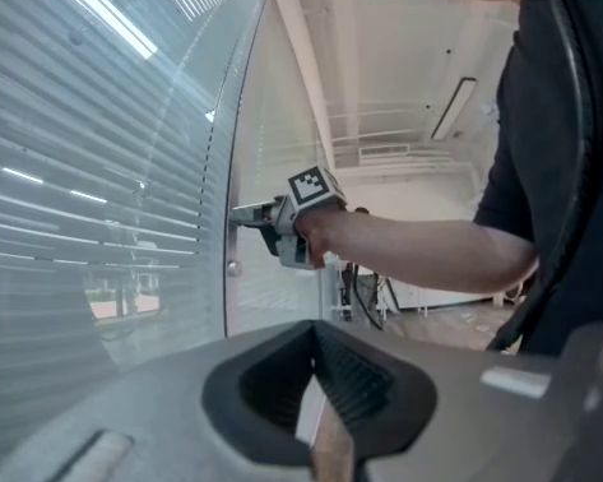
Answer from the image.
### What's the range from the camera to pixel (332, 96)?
~89.2 inches

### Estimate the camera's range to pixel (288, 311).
~26.0 inches

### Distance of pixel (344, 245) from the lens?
~10.6 inches

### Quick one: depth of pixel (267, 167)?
~20.4 inches

